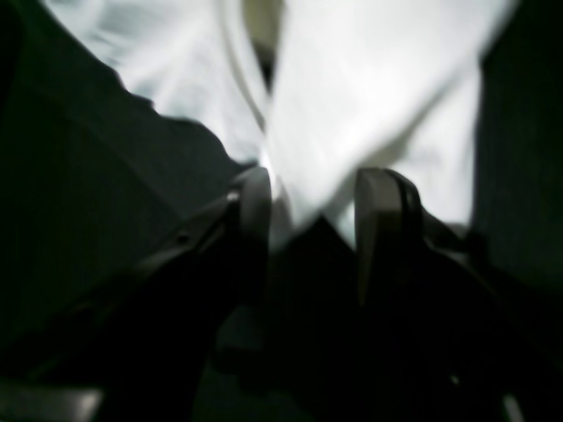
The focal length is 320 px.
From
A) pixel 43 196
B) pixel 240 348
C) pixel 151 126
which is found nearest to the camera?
pixel 240 348

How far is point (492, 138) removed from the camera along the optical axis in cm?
9.8

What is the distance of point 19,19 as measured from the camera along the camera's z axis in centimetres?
37.8

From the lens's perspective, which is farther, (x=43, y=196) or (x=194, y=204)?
(x=43, y=196)

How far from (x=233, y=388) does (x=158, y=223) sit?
0.326 ft

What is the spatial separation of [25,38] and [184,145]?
12.16 inches

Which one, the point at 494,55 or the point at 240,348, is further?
the point at 240,348

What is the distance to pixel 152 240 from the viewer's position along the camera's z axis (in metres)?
0.195

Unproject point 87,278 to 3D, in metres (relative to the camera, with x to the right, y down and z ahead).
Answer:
(-0.133, 0.047, 0.236)

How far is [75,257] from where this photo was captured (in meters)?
0.250

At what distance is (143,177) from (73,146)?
0.103 m

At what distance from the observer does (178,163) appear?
0.187 metres

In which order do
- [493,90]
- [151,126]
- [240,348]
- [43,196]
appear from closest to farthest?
1. [493,90]
2. [240,348]
3. [151,126]
4. [43,196]

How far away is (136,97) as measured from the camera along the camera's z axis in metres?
0.216

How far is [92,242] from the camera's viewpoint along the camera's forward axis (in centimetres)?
23.7

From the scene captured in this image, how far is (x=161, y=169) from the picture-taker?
0.196 meters

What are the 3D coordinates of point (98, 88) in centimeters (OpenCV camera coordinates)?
(-13.3, -9.0, 25.2)

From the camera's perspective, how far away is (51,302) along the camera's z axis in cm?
26.6

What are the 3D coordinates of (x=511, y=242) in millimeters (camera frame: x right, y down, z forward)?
(74, 10, 93)

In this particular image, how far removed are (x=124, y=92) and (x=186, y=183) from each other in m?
0.096

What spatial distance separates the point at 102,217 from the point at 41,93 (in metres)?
0.171

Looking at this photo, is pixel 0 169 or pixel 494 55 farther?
pixel 0 169

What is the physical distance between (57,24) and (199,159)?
0.833 ft
